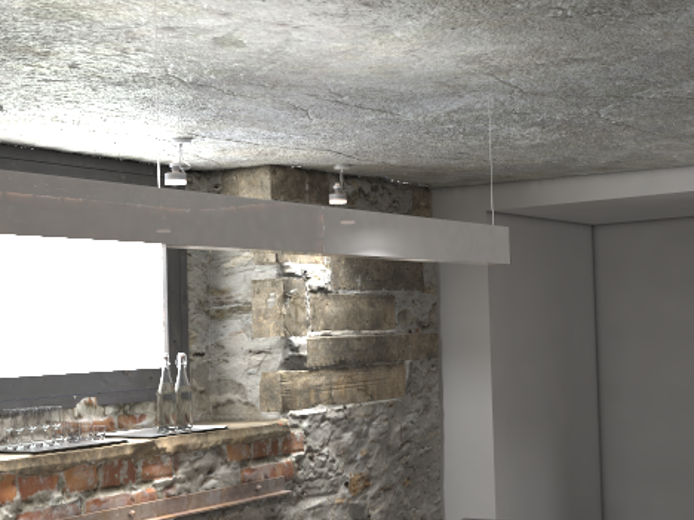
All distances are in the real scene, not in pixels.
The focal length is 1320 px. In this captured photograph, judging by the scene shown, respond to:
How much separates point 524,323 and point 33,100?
3.52 m

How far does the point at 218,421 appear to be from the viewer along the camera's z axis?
5593 millimetres

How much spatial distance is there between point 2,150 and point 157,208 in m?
2.35

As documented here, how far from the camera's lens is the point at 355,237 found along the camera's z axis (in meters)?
3.22

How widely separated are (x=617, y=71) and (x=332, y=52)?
2.82ft

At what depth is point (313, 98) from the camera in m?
4.02

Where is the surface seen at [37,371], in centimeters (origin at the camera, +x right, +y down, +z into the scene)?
(-113, 41, 492)

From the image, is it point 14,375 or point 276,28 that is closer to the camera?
point 276,28

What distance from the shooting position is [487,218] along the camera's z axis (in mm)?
6541

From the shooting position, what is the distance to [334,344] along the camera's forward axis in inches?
229

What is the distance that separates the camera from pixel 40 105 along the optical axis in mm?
4050

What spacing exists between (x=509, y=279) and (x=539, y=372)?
23.2 inches

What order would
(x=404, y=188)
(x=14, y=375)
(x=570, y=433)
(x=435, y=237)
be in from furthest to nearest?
1. (x=570, y=433)
2. (x=404, y=188)
3. (x=14, y=375)
4. (x=435, y=237)

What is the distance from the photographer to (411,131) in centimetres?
472

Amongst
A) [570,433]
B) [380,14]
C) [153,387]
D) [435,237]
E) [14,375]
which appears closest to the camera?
[380,14]

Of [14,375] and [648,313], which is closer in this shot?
[14,375]

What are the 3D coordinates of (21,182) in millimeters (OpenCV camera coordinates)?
(-566, -134, 2337)

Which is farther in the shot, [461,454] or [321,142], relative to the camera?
[461,454]

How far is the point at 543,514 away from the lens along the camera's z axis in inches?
272

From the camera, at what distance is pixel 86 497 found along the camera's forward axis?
179 inches

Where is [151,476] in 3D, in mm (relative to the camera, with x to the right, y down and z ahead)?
(-703, 784, 4808)

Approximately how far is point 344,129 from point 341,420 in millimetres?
1682

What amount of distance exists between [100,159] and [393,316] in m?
1.73
